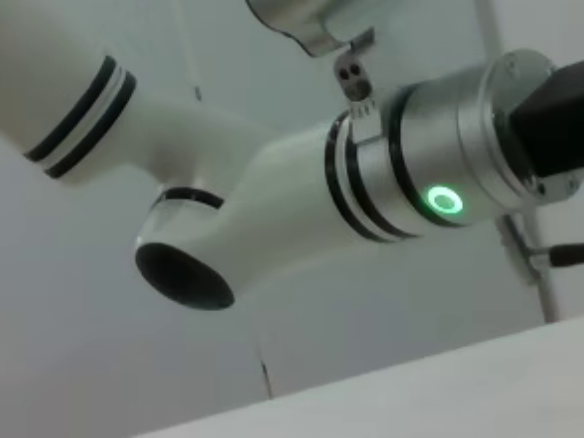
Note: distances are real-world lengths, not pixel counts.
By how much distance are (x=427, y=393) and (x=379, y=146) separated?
1.175ft

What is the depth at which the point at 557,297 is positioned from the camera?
141.8cm

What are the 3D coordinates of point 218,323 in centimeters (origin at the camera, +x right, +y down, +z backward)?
(-8.9, 12.6, -146.0)

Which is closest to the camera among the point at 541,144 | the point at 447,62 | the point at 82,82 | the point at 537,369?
the point at 541,144

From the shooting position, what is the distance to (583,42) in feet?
3.84

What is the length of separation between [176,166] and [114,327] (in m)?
0.97

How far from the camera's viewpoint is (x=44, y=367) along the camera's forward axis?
4.743ft

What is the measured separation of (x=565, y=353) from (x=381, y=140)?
395 millimetres

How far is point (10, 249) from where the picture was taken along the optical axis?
1.41 m

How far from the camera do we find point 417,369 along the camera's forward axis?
816 millimetres

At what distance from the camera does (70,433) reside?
1464mm

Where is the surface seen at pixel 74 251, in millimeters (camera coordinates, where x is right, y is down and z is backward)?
(-255, 38, -1420)

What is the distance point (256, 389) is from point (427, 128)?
108.7cm

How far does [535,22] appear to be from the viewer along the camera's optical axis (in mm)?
1264

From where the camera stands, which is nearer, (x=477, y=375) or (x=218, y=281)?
(x=218, y=281)

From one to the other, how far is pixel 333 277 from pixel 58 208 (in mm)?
338

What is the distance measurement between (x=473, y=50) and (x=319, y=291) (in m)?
0.35

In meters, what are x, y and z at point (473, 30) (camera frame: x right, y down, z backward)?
(0.204, -0.212, -1.346)

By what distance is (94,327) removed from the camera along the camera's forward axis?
144.4 cm

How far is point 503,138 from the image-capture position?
40.0 cm

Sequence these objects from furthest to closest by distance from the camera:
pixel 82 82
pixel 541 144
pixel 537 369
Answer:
1. pixel 537 369
2. pixel 82 82
3. pixel 541 144

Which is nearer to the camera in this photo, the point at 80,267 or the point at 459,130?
the point at 459,130

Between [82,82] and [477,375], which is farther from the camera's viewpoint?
[477,375]
